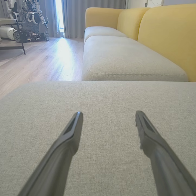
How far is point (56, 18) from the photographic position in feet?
10.88

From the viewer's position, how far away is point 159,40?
106.2 centimetres

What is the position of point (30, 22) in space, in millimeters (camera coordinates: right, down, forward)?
(-1412, -1597, 2928)

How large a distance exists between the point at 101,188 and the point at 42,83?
0.39 metres

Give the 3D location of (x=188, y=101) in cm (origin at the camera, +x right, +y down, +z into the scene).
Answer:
(24.3, 1.0, 33.7)

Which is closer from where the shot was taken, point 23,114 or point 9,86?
point 23,114

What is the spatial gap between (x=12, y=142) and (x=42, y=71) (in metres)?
1.42

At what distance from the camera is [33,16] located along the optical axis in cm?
291.2

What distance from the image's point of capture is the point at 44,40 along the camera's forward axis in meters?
3.09

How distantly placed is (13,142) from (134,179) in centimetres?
21.5

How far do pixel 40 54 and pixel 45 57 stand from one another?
20.1 centimetres

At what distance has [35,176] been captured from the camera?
2.27 inches

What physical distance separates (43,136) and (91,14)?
9.479ft

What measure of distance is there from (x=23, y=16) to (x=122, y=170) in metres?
3.71

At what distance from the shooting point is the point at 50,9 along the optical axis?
319.3cm

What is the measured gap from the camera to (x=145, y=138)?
78 millimetres

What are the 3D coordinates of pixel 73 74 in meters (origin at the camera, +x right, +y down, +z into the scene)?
(-0.272, -0.263, 1.524)

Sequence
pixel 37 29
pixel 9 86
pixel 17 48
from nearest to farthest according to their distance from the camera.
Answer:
pixel 9 86, pixel 17 48, pixel 37 29

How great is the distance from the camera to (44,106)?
33.0 cm

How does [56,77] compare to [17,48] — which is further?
[17,48]

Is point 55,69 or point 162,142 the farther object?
point 55,69

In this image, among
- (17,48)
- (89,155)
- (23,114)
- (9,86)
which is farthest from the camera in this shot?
(17,48)

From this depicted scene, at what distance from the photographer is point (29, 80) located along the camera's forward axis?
4.329 ft
